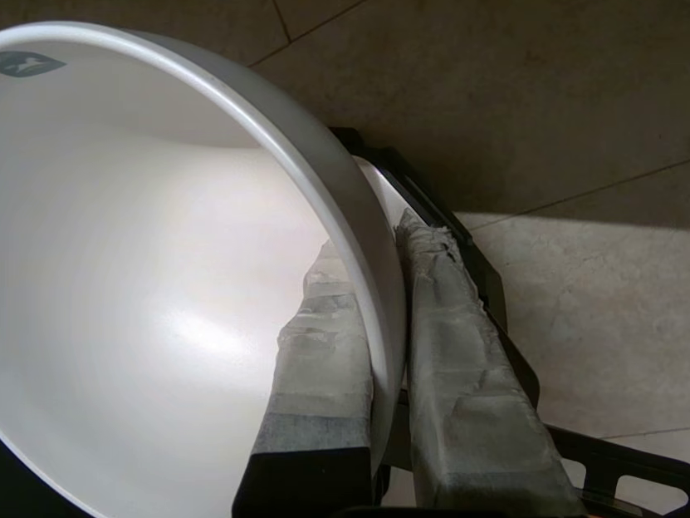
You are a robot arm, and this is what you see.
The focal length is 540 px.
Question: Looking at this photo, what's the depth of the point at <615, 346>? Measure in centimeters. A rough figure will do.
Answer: 71

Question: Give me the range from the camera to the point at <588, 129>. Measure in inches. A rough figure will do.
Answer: 26

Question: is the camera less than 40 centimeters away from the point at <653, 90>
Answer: no

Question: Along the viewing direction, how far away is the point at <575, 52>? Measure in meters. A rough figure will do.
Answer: 0.63

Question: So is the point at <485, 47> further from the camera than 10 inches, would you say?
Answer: yes

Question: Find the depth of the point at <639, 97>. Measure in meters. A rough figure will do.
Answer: 0.62

